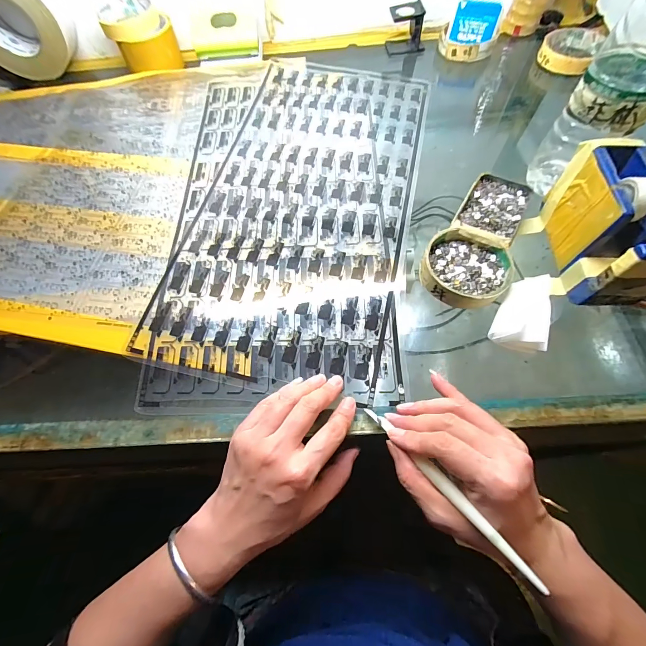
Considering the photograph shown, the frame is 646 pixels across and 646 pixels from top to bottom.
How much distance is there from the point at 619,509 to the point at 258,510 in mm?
1125

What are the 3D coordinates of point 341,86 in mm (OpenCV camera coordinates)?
(26, -344, 494)

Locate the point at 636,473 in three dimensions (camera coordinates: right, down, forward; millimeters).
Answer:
(748, 362, 821)

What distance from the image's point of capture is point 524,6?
1.766ft

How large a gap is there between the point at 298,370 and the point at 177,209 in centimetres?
25.2

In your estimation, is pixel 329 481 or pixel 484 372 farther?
pixel 484 372

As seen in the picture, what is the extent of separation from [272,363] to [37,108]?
579 mm

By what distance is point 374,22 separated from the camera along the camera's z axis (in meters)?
0.59

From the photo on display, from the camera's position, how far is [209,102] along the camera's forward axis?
19.23 inches

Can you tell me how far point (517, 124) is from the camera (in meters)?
0.78

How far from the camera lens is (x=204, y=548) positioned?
22.6 centimetres

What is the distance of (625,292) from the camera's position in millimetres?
295

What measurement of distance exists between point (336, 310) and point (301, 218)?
0.415 ft

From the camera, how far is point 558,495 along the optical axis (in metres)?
0.96

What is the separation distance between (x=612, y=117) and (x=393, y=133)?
0.22 m

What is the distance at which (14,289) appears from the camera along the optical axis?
341 millimetres

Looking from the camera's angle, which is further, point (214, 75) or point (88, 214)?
point (214, 75)

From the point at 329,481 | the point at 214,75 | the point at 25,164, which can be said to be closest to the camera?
the point at 329,481

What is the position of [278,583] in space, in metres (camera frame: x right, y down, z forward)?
(-0.056, 0.328, 0.403)

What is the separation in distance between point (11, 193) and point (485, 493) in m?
0.61

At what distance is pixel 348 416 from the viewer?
10.66 inches

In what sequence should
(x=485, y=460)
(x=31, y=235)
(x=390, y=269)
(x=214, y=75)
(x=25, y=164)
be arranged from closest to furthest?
(x=485, y=460)
(x=390, y=269)
(x=31, y=235)
(x=25, y=164)
(x=214, y=75)

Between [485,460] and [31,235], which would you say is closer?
[485,460]
